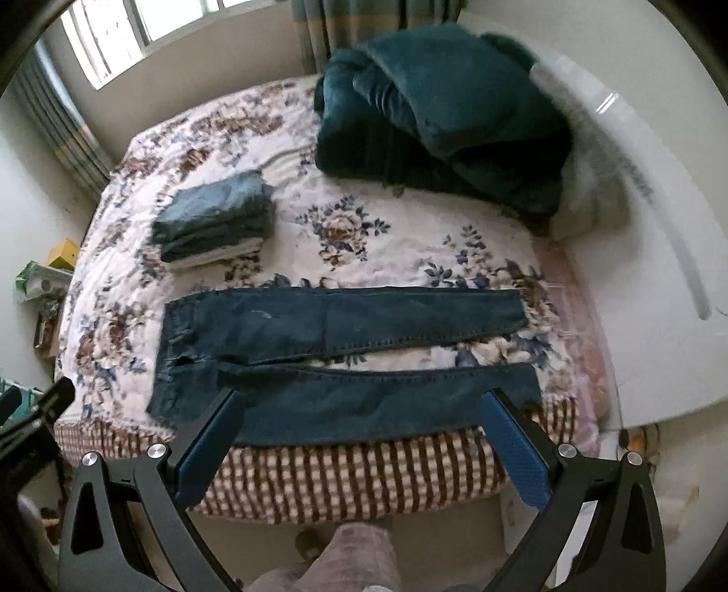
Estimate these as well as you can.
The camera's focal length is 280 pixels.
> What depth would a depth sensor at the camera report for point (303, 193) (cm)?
74.9
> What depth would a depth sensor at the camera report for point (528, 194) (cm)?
56.1
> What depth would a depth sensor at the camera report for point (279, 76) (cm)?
120.3
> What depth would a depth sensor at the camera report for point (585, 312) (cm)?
60.7
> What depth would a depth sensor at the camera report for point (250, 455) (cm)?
47.7
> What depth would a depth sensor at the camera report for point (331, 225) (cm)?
70.2
